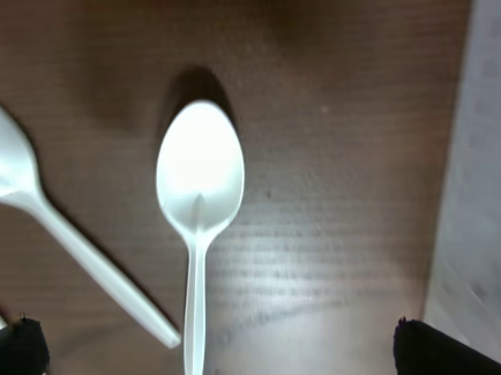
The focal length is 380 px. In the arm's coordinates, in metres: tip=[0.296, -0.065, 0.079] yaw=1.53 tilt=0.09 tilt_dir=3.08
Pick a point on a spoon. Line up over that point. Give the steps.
Spoon: at (201, 155)
Where the gripper would land: (212, 221)
Gap right in the image ≈ -0.004 m
Gap up in the image ≈ 0.031 m
Image right, in the arm's axes = (cos(yaw), sin(yaw)) = (cos(1.53), sin(1.53)) = (0.041, 0.999)
Image up, in the arm's axes = (-sin(yaw), cos(yaw)) = (-0.999, 0.041)
Move = gap right * image right + gap up * image up = -0.004 * (0.041, 0.999) + 0.031 * (-0.999, 0.041) = (-0.031, -0.003) m
New position = tip + move = (0.296, -0.065) + (-0.031, -0.003) = (0.265, -0.068) m
Distance to move = sqrt((-0.031)^2 + (-0.003)^2) = 0.031 m
Already lined up (within 0.02 m)? 0.031 >= 0.02, so no
